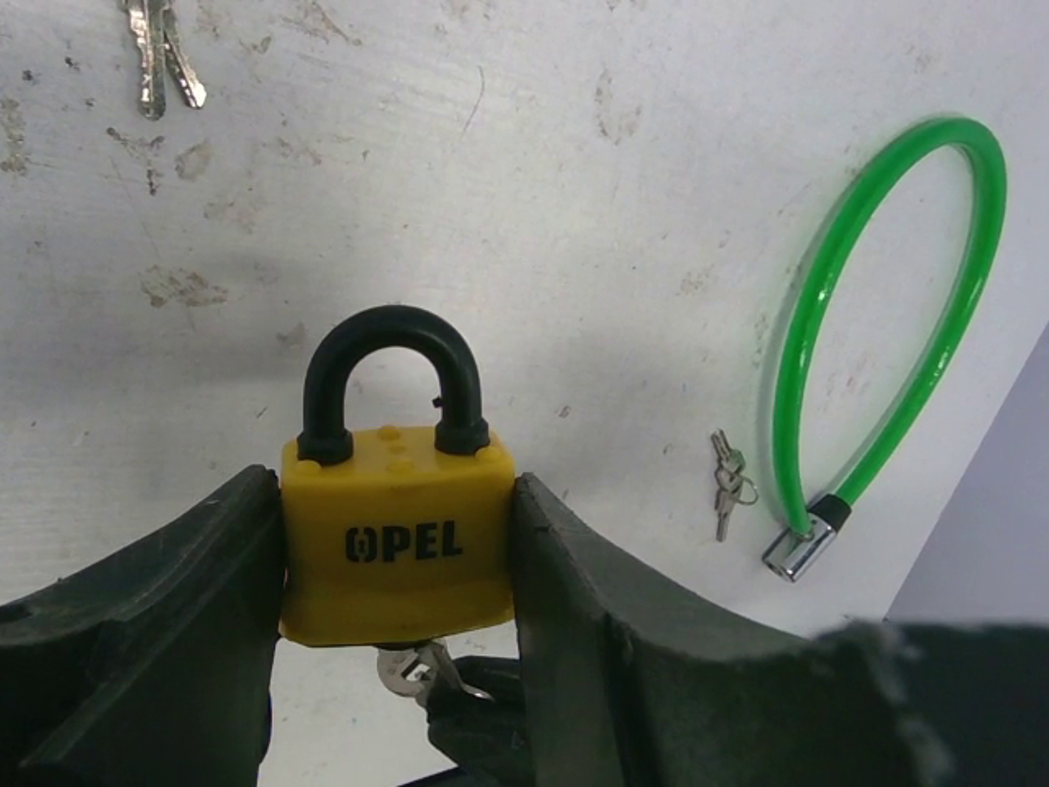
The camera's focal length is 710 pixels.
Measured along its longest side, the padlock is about 6 centimeters.
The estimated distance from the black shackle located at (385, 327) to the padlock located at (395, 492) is 3 centimeters.
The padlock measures 4 centimeters across.
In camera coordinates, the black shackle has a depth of 13 centimeters.
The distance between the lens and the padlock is 13 centimeters.
